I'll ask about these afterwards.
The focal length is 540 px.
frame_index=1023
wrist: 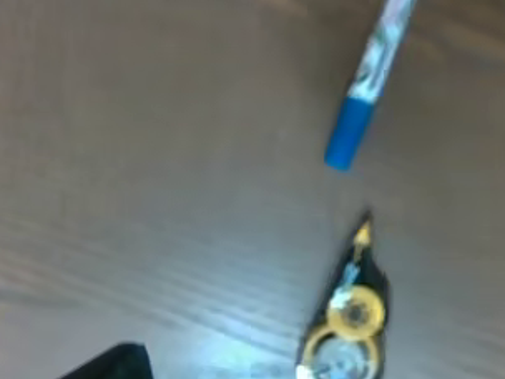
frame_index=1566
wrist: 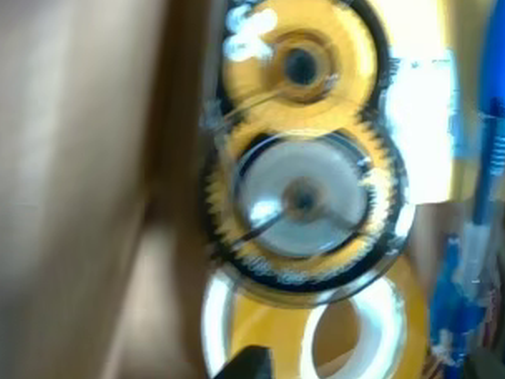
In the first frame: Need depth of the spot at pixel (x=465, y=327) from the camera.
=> Estimated at 28.2 centimeters.
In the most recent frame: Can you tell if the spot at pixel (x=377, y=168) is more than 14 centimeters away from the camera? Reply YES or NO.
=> NO.
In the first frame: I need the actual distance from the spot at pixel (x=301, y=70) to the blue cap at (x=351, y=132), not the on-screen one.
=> It comes to 4.4 centimeters.
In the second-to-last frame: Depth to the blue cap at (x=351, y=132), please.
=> Estimated at 28.0 centimeters.
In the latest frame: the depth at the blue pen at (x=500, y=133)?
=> The camera is 11.2 centimeters from the blue pen at (x=500, y=133).
